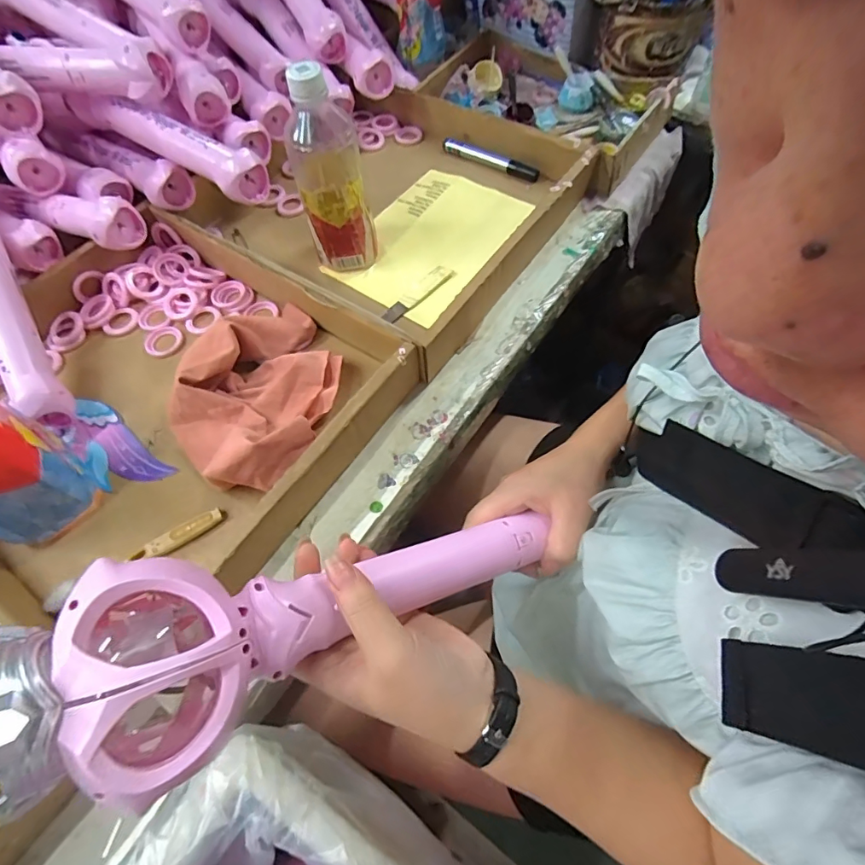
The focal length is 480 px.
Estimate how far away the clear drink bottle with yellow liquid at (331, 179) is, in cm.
46.4
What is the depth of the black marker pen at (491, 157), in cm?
61.0
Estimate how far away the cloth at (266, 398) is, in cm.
42.2
